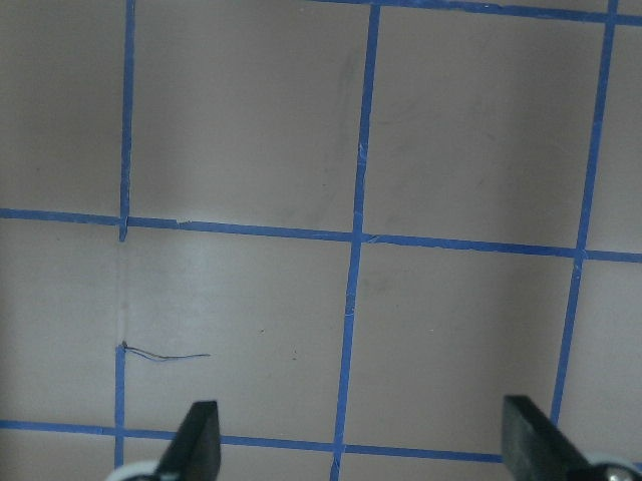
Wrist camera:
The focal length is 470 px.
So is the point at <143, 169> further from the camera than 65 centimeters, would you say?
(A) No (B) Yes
(A) No
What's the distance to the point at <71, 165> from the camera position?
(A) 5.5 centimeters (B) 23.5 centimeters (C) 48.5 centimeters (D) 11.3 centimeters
(C) 48.5 centimeters
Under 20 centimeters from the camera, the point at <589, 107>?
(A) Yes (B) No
(B) No
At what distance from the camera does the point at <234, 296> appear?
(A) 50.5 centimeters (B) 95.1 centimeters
(A) 50.5 centimeters
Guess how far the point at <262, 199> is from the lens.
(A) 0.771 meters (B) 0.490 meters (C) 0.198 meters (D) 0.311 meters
(B) 0.490 meters
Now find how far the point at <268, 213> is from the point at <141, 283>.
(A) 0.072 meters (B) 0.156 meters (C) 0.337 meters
(B) 0.156 meters
